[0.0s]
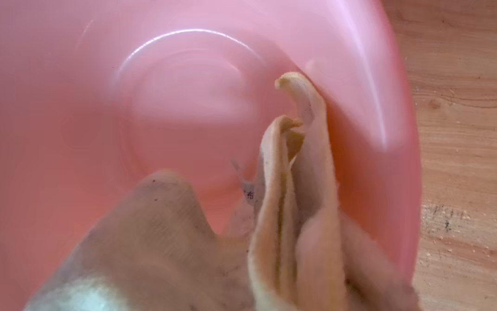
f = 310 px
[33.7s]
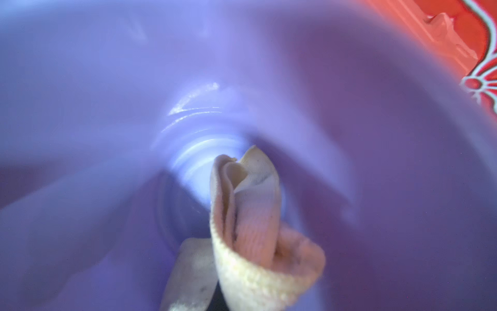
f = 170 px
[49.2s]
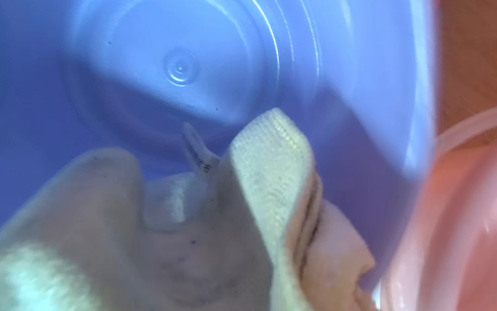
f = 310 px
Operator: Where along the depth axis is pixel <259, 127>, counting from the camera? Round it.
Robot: 10 centimetres
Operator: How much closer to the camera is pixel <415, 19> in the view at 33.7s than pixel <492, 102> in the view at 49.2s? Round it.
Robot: 5 centimetres
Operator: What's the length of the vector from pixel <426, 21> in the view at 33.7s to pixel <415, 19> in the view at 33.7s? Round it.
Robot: 2 centimetres
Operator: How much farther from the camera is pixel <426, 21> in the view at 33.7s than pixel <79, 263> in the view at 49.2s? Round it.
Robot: 17 centimetres
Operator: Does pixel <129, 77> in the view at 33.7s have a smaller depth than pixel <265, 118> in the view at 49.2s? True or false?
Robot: true
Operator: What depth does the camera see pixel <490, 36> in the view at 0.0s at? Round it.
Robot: 23 centimetres
